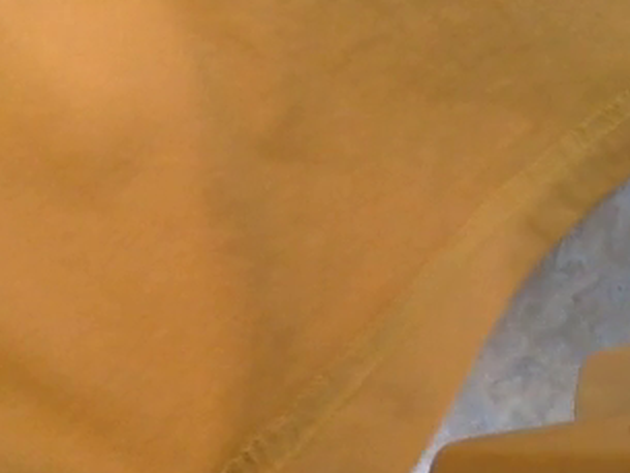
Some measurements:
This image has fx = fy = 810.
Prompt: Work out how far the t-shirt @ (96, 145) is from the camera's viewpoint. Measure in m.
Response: 0.189 metres

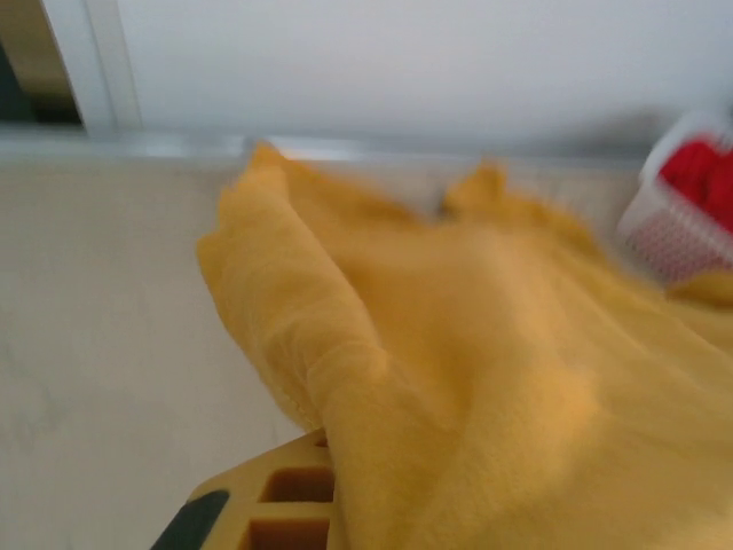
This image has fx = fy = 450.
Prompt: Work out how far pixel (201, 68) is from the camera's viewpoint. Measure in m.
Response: 0.501 metres

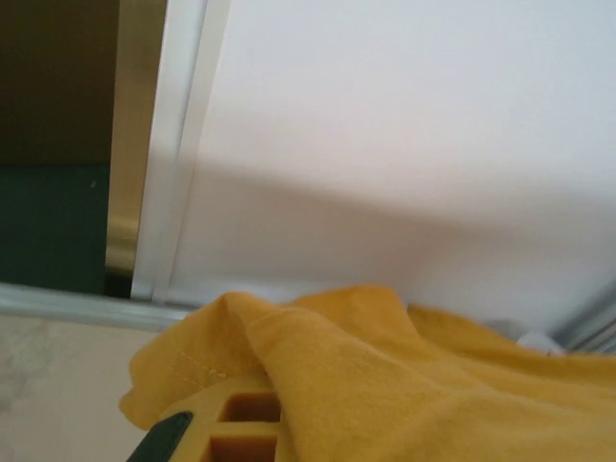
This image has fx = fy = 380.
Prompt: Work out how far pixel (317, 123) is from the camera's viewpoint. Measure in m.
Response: 0.507 metres

